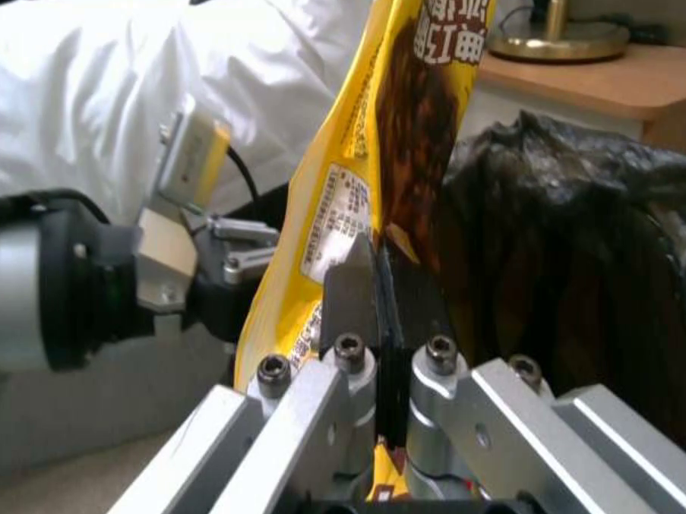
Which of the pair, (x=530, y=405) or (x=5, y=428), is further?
(x=5, y=428)

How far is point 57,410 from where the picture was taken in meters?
0.560

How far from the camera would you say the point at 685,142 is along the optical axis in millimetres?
408

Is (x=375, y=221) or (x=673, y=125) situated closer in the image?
(x=375, y=221)

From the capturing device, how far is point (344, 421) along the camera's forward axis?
0.088 meters

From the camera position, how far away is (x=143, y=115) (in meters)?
0.498

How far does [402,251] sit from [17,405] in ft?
2.245

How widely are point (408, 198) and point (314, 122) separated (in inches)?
18.39

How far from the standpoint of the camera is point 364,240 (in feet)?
0.465

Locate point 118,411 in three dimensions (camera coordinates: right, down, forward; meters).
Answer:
(-0.370, 0.191, 0.591)

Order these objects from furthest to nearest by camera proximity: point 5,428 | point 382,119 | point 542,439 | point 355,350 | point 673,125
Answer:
point 5,428 > point 673,125 > point 382,119 > point 355,350 > point 542,439

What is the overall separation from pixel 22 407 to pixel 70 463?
0.108m

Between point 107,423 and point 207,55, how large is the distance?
0.473m

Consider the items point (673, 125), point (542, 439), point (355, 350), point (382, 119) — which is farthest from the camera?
point (673, 125)

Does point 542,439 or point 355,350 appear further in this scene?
point 355,350

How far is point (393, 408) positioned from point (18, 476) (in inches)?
30.43

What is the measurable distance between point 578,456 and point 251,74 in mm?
569

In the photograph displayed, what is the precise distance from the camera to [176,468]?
0.066 metres

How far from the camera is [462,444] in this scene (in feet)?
0.283

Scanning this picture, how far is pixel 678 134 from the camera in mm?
407

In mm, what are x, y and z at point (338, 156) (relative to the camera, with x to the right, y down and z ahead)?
(-2, -30, 147)

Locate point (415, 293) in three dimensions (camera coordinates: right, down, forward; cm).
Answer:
(2.3, 0.9, 11.7)

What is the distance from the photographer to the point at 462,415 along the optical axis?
3.35 inches
